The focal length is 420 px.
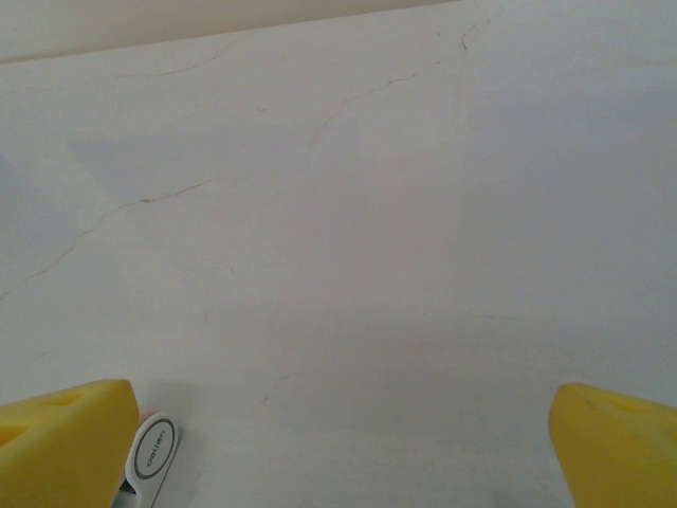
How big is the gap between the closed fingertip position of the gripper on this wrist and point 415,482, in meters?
0.071

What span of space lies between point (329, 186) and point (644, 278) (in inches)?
6.23

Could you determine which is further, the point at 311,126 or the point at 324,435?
the point at 311,126

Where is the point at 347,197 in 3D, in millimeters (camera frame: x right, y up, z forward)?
(6, 32, 235)

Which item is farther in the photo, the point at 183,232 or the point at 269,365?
the point at 183,232

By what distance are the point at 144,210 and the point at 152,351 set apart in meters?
0.106

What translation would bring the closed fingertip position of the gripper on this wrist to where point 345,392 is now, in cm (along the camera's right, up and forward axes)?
(0.2, -2.2, 7.3)

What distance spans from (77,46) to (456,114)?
0.448m

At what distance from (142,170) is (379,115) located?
16.8 centimetres

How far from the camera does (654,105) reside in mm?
233

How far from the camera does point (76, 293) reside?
228 millimetres

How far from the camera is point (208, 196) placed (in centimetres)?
25.8

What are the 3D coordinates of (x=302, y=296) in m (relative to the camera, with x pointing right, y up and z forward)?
(-0.016, -0.020, 0.199)

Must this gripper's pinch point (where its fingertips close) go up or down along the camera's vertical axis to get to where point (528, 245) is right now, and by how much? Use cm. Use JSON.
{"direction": "up", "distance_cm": 3.8}

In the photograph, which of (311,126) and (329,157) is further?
(311,126)

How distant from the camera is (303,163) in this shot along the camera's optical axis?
26.0 cm

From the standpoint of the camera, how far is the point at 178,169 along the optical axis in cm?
28.1

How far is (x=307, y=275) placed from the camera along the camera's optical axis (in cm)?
20.6

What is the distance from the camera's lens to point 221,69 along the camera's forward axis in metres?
0.362

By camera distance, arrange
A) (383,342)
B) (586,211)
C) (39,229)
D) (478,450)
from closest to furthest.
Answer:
(478,450) → (383,342) → (586,211) → (39,229)

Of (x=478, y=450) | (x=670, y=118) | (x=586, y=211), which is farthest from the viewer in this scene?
(x=670, y=118)

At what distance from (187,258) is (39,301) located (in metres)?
0.087

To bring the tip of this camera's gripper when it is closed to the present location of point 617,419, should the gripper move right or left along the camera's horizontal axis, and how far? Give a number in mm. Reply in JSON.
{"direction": "right", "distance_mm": 48}

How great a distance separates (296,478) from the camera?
0.150 metres

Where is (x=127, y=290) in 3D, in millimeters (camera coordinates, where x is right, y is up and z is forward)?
(-113, -20, 223)

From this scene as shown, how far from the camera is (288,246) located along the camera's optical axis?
0.220m

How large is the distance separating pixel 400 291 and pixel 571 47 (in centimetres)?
22.7
